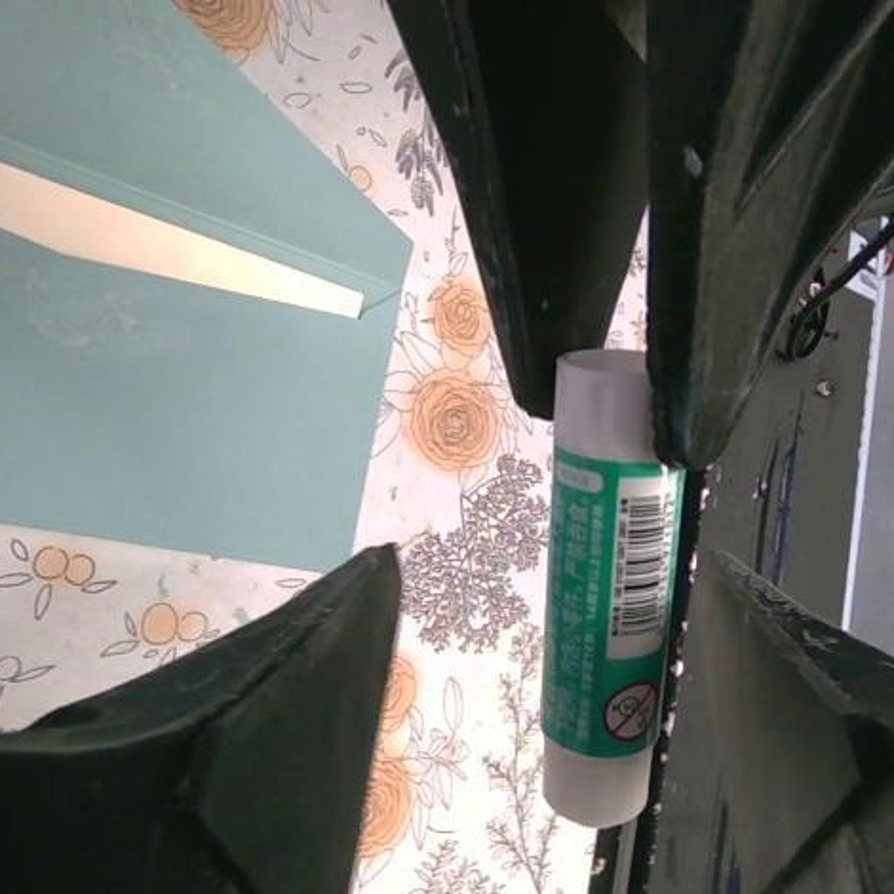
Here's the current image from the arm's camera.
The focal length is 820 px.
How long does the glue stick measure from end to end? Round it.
From one end to the other, the glue stick is roughly 7 cm.
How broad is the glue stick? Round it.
Width-wise, the glue stick comes in at 2 cm.
